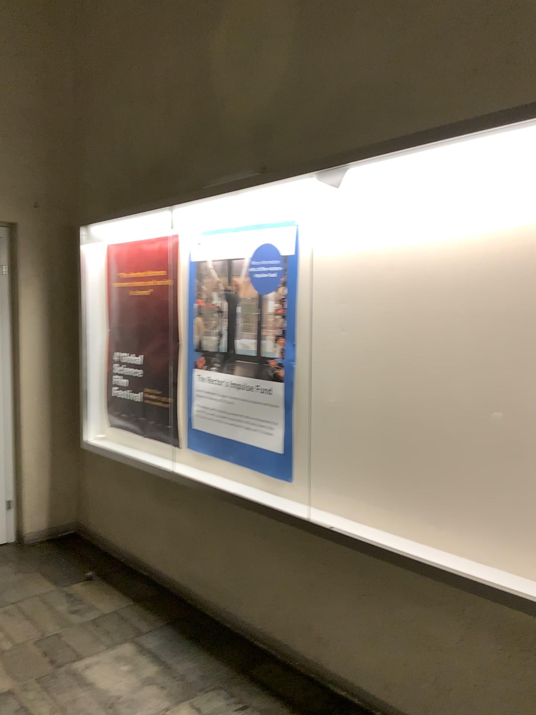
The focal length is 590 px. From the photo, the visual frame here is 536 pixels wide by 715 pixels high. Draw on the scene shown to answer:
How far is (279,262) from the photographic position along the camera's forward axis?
8.71 ft

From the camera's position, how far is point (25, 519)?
164 inches

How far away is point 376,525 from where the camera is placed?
231 cm

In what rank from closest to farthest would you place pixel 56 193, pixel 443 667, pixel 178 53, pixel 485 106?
pixel 485 106
pixel 443 667
pixel 178 53
pixel 56 193

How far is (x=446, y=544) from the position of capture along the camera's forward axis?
6.86 feet

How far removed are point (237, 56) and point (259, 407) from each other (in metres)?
1.71

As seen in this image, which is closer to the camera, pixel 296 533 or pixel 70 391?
pixel 296 533

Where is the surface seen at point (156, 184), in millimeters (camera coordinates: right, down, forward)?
(-646, -965, 3471)

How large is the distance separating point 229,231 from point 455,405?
1.41 metres

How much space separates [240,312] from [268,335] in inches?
8.7

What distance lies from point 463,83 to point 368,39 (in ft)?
1.64

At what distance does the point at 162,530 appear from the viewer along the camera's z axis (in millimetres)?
3559

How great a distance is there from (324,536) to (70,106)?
3385 mm

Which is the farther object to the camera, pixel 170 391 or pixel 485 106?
pixel 170 391

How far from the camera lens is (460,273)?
6.59ft

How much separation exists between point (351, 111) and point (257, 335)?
1042 mm

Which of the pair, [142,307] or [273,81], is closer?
[273,81]

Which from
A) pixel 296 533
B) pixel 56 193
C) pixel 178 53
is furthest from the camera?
pixel 56 193

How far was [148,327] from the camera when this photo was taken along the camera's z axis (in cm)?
351

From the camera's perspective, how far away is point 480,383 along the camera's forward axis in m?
1.97

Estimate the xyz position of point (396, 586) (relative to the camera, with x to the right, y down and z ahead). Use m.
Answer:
(0.50, 0.91, 2.28)

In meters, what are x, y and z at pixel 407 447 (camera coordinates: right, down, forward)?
(0.52, 0.36, 2.19)

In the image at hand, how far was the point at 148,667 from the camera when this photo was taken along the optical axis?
269cm
